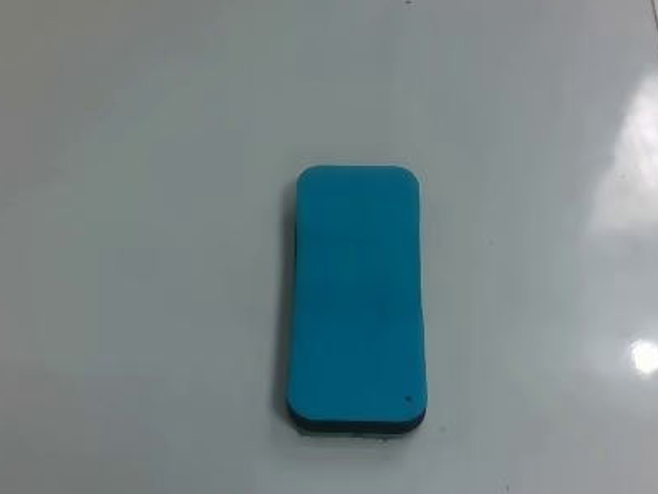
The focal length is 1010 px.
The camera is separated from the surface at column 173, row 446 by 381 mm.
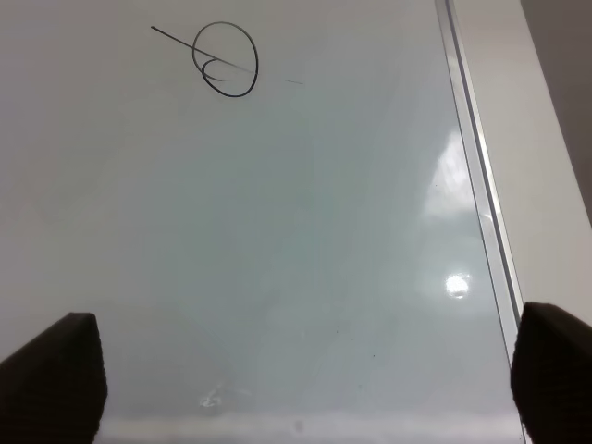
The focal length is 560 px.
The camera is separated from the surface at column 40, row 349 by 99 mm.
